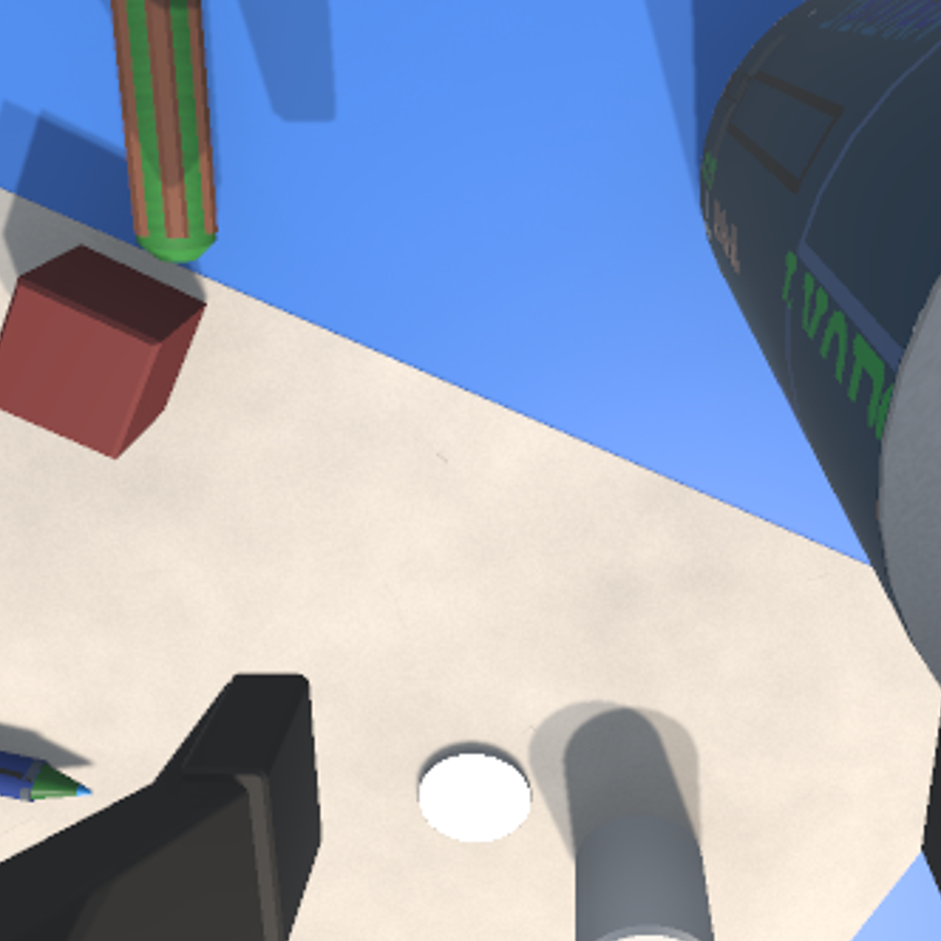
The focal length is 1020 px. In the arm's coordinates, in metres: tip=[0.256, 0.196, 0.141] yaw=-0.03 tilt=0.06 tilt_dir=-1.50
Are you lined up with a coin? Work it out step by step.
Coin: pixel (474, 795)
Where the gripper would land: (605, 480)
Offset right in the image ≈ -0.028 m
Offset up in the image ≈ -0.078 m
Image right, in the arm's axes = (cos(yaw), sin(yaw)) = (cos(-0.03), sin(-0.03)) = (1.000, -0.030)
Image up, in the arm's axes = (-sin(yaw), cos(yaw)) = (0.030, 1.000)
Move = offset right * image right + offset up * image up = -0.028 * (1.000, -0.030) + (-0.078) * (0.030, 1.000) = (-0.030, -0.077) m
Goal = tip + move = (0.256, 0.196) + (-0.030, -0.077) = (0.226, 0.119) m
Length of the move = sqrt((-0.030)^2 + (-0.077)^2) = 0.083 m
Lined up (within 0.02 m)? 0.083 >= 0.02, so no
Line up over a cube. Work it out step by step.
Cube: pixel (92, 350)
Where the gripper would land: (605, 480)
Offset right in the image ≈ -0.085 m
Offset up in the image ≈ 0.034 m
Image right, in the arm's axes = (cos(yaw), sin(yaw)) = (cos(-0.03), sin(-0.03)) = (1.000, -0.030)
Image up, in the arm's axes = (-sin(yaw), cos(yaw)) = (0.030, 1.000)
Move = offset right * image right + offset up * image up = -0.085 * (1.000, -0.030) + 0.034 * (0.030, 1.000) = (-0.084, 0.037) m
Goal = tip + move = (0.256, 0.196) + (-0.084, 0.037) = (0.172, 0.233) m
Length of the move = sqrt((-0.084)^2 + 0.037^2) = 0.092 m
Lined up before moving (within 0.02 m)? 0.092 >= 0.02, so no
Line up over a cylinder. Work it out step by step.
Cylinder: pixel (644, 925)
Where the gripper would land: (605, 480)
Offset right in the image ≈ 0.009 m
Offset up in the image ≈ -0.084 m
Image right, in the arm's axes = (cos(yaw), sin(yaw)) = (cos(-0.03), sin(-0.03)) = (1.000, -0.030)
Image up, in the arm's axes = (-sin(yaw), cos(yaw)) = (0.030, 1.000)
Move = offset right * image right + offset up * image up = 0.009 * (1.000, -0.030) + (-0.084) * (0.030, 1.000) = (0.006, -0.084) m
Goal = tip + move = (0.256, 0.196) + (0.006, -0.084) = (0.262, 0.112) m
Length of the move = sqrt(0.006^2 + (-0.084)^2) = 0.084 m
Lined up before moving (within 0.02 m)? 0.084 >= 0.02, so no
